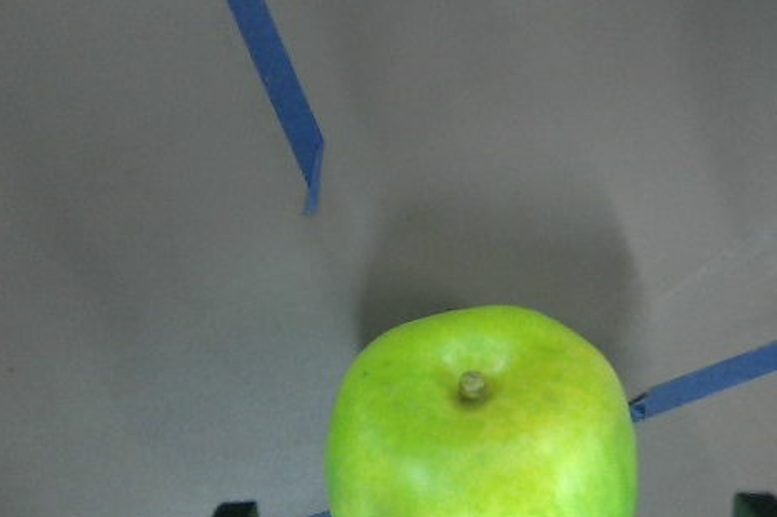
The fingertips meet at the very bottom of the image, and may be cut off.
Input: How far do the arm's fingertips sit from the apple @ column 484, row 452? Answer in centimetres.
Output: 2.0
